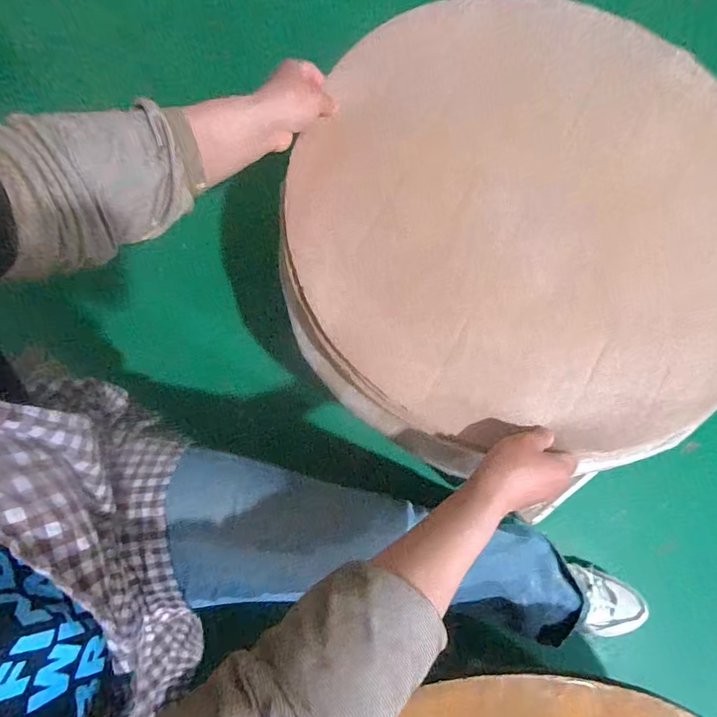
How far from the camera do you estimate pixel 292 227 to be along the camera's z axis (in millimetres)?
476

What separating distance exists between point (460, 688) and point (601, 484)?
51.1cm

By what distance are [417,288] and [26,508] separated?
370 millimetres

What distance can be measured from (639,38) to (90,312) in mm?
900

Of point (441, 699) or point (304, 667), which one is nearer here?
point (304, 667)

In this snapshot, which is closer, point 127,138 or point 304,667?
point 304,667

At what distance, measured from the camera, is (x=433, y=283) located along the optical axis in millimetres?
477

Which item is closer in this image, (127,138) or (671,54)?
(127,138)

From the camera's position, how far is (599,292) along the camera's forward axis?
474mm

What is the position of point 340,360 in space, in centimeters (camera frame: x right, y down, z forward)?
(-1.7, 0.4, 45.8)

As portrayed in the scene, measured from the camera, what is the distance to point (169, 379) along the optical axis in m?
0.823

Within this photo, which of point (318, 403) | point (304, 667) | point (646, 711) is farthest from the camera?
point (318, 403)

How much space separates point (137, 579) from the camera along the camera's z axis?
424 millimetres

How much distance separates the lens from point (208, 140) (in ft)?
1.431

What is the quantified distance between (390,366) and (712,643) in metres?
1.067

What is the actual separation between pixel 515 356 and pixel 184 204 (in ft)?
1.170

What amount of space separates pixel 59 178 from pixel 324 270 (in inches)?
8.80

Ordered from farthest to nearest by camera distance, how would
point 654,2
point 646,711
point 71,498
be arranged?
point 654,2, point 646,711, point 71,498

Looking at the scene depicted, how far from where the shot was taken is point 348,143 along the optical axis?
51.1cm

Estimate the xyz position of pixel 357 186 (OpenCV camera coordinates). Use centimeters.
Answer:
(0.1, -18.7, 49.7)

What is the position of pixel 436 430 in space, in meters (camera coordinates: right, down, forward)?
(0.081, 0.074, 0.434)

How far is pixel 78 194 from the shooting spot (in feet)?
1.178

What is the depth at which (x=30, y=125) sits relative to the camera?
0.346m
